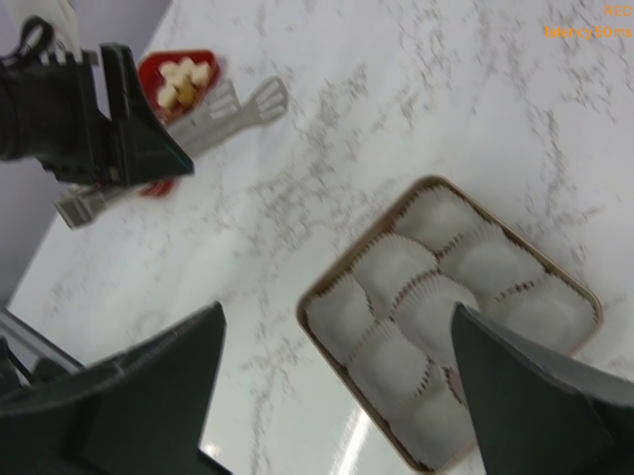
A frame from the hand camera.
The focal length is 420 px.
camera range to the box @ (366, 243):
393 mm
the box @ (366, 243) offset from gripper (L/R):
right: 26 mm
